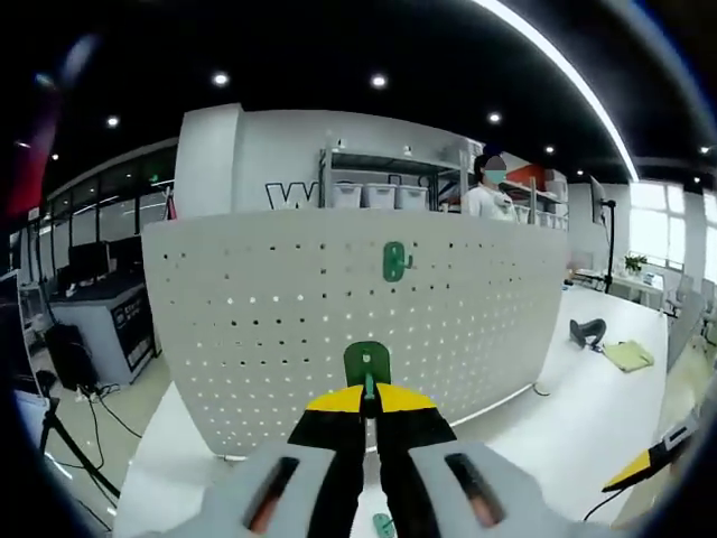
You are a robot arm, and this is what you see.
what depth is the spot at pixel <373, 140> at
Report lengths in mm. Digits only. 2596
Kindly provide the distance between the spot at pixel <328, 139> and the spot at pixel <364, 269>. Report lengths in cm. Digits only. 204.2
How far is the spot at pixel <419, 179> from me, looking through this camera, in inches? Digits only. 112.3
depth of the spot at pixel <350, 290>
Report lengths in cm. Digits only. 25.5
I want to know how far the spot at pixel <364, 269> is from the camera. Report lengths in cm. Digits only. 25.5
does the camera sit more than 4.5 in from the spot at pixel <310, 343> Yes
